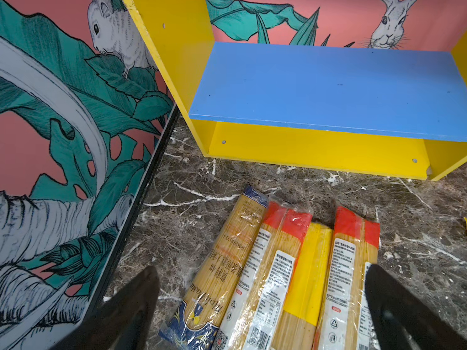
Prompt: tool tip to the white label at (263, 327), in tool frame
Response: For the tool tip to get to the white label at (263, 327), move it 0.1 inches to the right, 10.1 inches down and 4.1 inches forward.

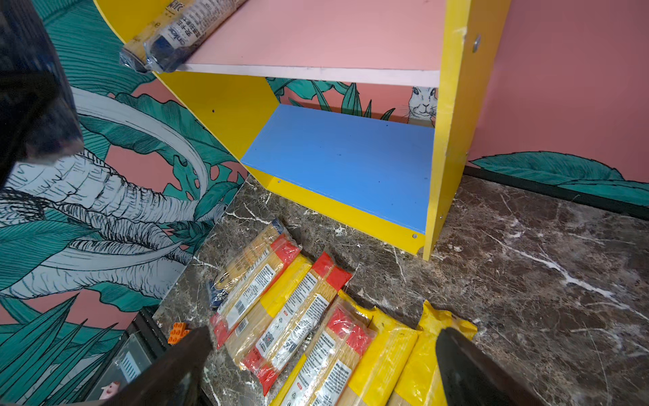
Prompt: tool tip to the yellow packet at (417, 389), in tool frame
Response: For the tool tip to get to the yellow packet at (417, 389), move it 6.3 inches to the right, 13.3 inches down and 6.1 inches forward.

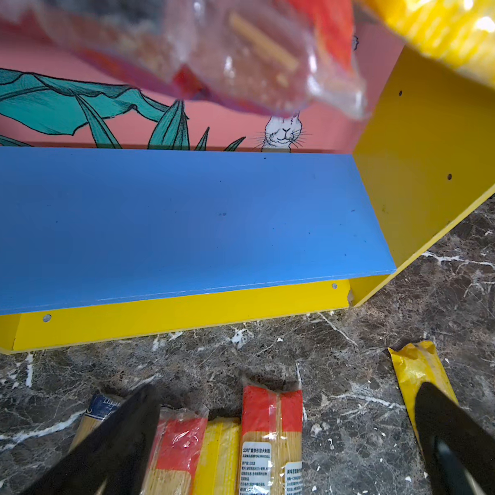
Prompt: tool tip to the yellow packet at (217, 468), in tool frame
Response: For the tool tip to get to the yellow packet at (217, 468), move it 3.1 inches to the left, 10.9 inches down and 4.4 inches forward.

